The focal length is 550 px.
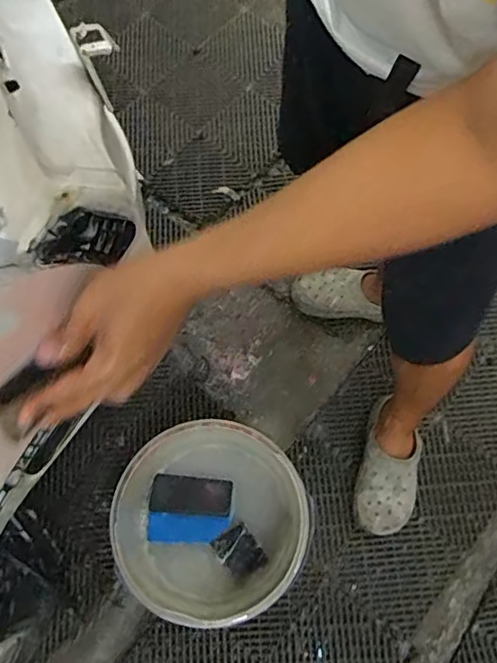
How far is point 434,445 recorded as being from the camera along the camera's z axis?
1173 millimetres

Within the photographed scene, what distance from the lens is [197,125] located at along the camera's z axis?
4.819ft

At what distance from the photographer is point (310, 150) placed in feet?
2.597

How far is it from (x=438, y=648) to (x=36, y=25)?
3.906 feet

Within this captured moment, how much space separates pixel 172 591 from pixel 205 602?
59mm

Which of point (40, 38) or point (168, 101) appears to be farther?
point (168, 101)

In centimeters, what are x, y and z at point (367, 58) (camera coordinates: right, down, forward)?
(11.2, -25.6, 52.3)

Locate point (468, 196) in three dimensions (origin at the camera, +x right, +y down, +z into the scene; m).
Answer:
(0.125, -0.077, 0.316)

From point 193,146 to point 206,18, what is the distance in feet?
1.451

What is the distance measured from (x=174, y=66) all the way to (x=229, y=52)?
15.8cm

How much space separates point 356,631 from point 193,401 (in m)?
0.569

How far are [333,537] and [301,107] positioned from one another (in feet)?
2.628

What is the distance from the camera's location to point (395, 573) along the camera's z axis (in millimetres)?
1088

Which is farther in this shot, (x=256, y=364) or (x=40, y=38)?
(x=256, y=364)

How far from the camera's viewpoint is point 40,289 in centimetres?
42.5

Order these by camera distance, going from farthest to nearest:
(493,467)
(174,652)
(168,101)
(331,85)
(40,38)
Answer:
(168,101)
(493,467)
(174,652)
(331,85)
(40,38)

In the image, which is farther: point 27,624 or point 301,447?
point 301,447

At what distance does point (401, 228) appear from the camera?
1.100 feet

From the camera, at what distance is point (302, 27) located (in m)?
0.745

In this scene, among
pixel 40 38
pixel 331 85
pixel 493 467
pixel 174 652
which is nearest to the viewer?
pixel 40 38

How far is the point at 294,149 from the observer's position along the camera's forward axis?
79.9 centimetres

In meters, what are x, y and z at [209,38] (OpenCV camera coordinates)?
(-0.111, -0.828, 1.567)

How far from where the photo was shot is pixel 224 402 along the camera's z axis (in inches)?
48.03
